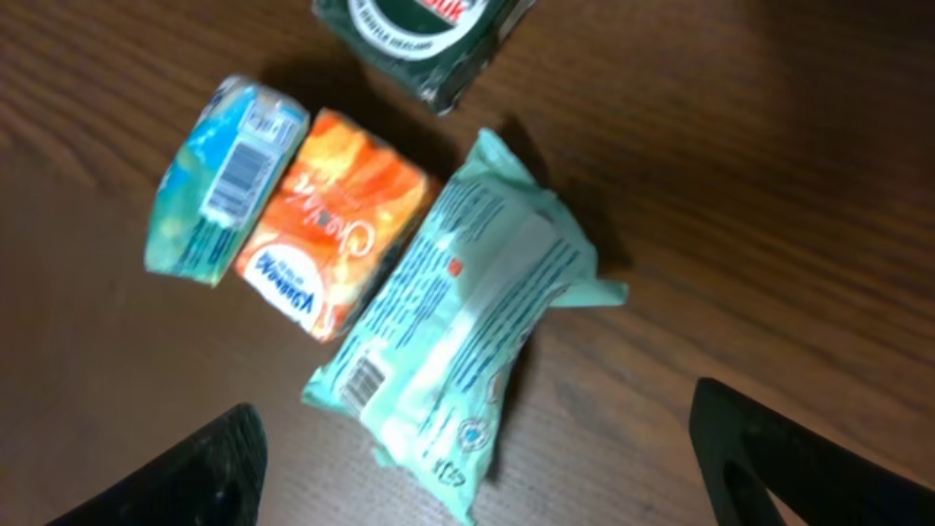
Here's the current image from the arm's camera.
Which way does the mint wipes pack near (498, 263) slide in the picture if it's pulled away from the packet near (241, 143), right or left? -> right
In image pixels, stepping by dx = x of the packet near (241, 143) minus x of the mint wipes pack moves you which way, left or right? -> left
